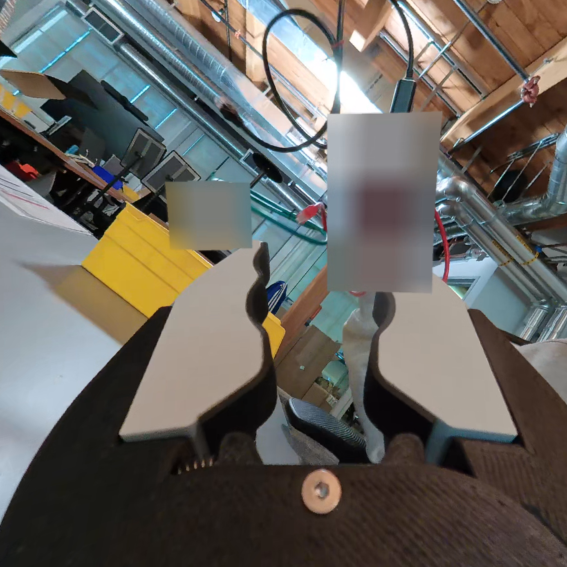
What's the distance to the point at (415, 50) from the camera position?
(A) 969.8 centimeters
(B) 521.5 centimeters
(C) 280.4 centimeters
C
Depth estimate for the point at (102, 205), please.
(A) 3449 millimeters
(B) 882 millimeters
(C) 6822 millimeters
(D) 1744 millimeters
A
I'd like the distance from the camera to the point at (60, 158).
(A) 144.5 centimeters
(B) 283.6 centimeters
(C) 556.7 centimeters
B
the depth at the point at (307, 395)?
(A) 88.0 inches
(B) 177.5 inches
B
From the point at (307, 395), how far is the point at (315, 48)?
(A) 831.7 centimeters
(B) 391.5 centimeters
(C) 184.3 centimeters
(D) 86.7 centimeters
B
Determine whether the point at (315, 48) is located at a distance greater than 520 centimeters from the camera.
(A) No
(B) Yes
A
